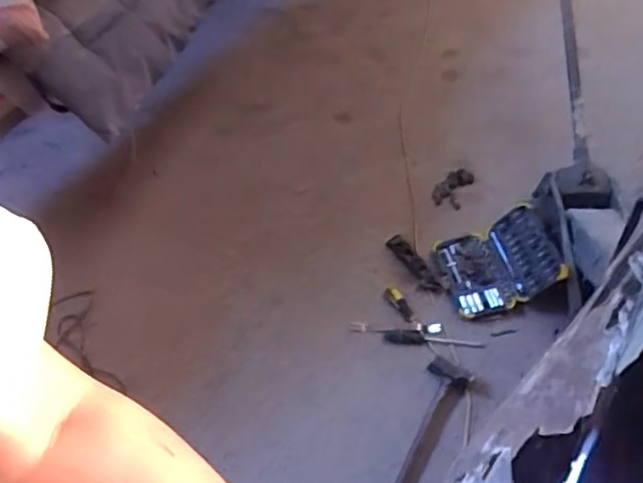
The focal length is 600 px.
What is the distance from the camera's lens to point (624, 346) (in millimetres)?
476

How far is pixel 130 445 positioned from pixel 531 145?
1890 mm

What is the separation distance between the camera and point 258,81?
6.968 feet

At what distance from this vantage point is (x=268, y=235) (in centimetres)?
180.2

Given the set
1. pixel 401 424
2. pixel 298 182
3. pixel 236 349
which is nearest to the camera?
pixel 401 424

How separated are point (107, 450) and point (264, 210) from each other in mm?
1563

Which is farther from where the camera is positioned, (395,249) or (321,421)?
(395,249)

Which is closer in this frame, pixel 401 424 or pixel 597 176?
pixel 401 424

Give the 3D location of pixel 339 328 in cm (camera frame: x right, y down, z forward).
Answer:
(4.9, 23.5, 162.6)

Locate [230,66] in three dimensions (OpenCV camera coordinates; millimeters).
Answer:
(-313, -603, 2086)

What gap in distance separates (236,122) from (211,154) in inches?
7.01

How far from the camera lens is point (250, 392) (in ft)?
5.234

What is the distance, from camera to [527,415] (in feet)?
1.724

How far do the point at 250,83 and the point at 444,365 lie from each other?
119.3 cm

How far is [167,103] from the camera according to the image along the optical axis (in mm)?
1894

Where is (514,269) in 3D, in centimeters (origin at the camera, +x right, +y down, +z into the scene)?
(54.2, 7.8, 170.1)

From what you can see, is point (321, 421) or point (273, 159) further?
point (273, 159)

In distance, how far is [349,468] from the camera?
142.4 centimetres

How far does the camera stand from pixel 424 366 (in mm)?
1527

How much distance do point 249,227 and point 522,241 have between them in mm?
791

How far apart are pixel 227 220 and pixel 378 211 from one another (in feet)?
1.506

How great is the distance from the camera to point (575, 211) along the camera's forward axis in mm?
1714

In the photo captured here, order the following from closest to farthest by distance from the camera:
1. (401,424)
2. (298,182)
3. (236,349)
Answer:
1. (401,424)
2. (236,349)
3. (298,182)
